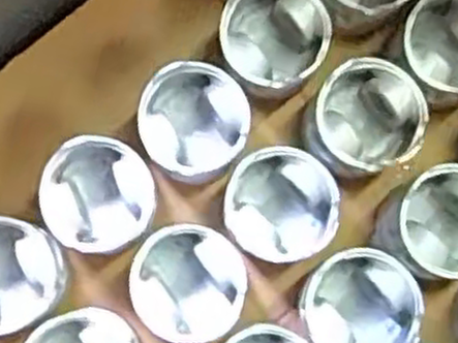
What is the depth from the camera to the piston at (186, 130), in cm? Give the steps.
Edge pixels: (192, 60), (192, 185)
Actual size parallel to the image plane ≈ 10.7 cm
Size in the image = 185 - 60 = 125 px
Focal length ≈ 810 px
Distance = focal length × actual size / size in the image = 810 × 10.7 / 125 = 69.3 cm
